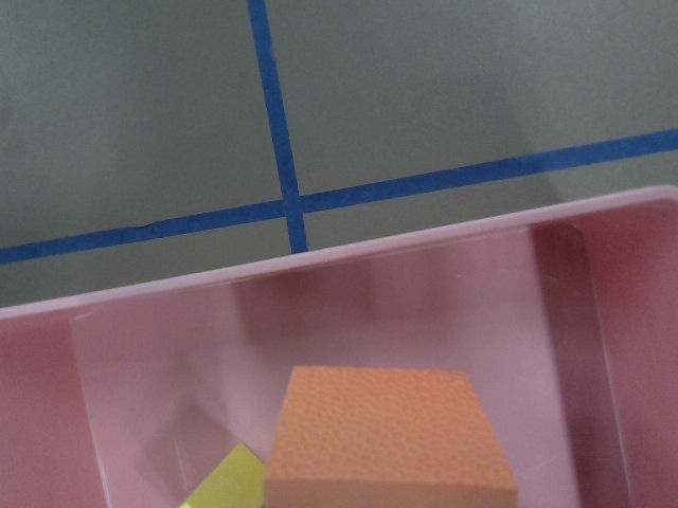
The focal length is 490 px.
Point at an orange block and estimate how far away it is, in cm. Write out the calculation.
Pixel: (371, 438)
Endpoints: (275, 437), (495, 437)
Size in pixels = 495 - 275 = 220 px
Actual size: about 6.0 cm
Distance from the camera = focal length * actual size / size in pixels = 490 * 6.0 / 220 = 13.4 cm
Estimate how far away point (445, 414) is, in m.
0.143
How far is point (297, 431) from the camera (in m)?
0.138
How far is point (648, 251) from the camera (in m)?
0.181
